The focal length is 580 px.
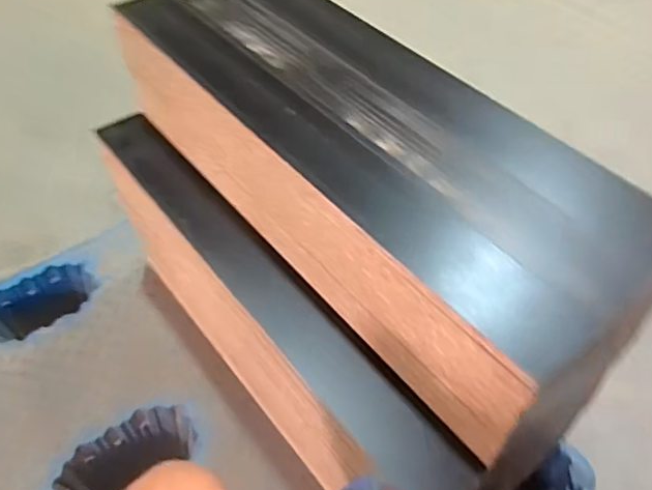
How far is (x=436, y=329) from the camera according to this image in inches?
22.18

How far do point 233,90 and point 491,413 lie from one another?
47.3 centimetres

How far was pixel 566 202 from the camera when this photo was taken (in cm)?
62.7

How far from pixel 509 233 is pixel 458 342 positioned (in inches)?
6.36

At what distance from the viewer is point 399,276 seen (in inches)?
22.39

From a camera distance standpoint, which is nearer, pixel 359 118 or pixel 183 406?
pixel 359 118

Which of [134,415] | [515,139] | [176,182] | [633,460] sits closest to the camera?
[515,139]

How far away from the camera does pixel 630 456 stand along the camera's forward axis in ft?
3.594

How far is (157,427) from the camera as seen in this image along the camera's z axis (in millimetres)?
1022

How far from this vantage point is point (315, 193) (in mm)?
624

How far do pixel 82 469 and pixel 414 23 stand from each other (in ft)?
6.371

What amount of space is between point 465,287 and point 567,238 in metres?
0.119

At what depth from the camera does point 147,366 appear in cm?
104.1

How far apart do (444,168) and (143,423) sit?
69.9cm

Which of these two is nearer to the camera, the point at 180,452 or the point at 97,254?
the point at 180,452

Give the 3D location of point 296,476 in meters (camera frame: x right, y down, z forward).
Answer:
(-0.048, 0.376, 0.929)

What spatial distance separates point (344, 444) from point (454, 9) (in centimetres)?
203.5

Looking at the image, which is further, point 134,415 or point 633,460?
point 633,460

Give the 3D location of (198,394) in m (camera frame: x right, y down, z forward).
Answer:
(-0.226, 0.264, 1.014)

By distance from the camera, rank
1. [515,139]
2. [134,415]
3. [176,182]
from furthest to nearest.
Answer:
[134,415]
[176,182]
[515,139]

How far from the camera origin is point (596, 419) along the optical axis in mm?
1157

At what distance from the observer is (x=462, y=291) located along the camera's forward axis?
64.4 cm

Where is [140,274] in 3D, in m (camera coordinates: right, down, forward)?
(-0.370, 0.059, 1.154)
